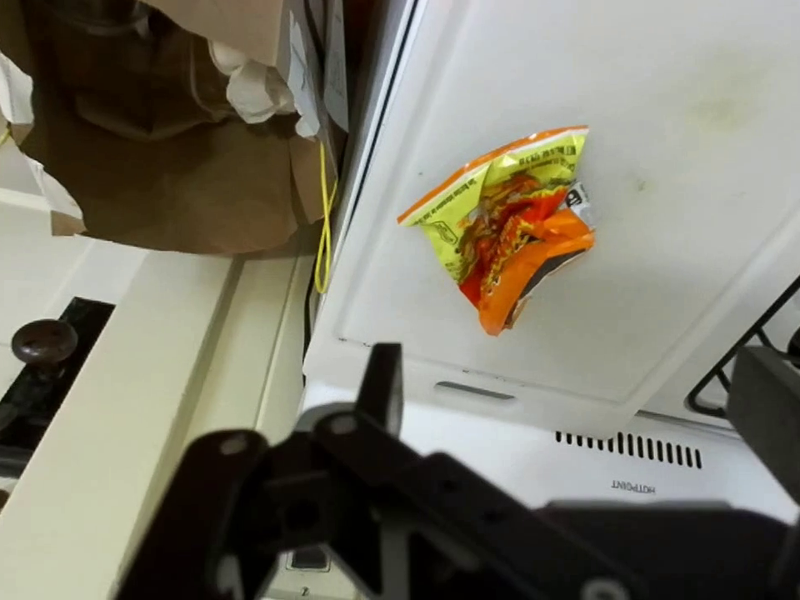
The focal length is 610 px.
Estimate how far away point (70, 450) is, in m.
0.49
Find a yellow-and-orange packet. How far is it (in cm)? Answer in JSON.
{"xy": [501, 217], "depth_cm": 38.5}
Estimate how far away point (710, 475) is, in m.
0.59
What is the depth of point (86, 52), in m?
0.60
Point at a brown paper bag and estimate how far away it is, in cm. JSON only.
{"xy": [187, 180], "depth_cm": 64.3}
